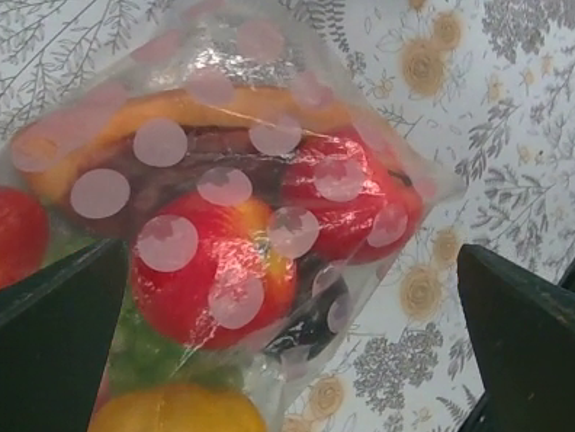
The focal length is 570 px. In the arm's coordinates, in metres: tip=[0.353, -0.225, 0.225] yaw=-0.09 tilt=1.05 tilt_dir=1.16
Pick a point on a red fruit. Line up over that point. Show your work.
Red fruit: at (211, 281)
Where the gripper would land: (165, 247)
Offset right in the picture: about 0.018 m
Offset up in the picture: about -0.014 m
Picture right, in the arm's axes = (cos(yaw), sin(yaw)) = (cos(-0.09), sin(-0.09)) = (0.996, -0.090)
Picture up, in the arm's axes = (-sin(yaw), cos(yaw)) = (0.090, 0.996)
Move = offset right * picture right + offset up * picture up = 0.018 * (0.996, -0.090) + (-0.014) * (0.090, 0.996) = (0.017, -0.016) m
New position = tip + move = (0.353, -0.225) + (0.017, -0.016) = (0.370, -0.241) m
Length of the move = sqrt(0.017^2 + (-0.016)^2) = 0.023 m
Lined up before the move (within 0.02 m)? 0.023 >= 0.02, so no
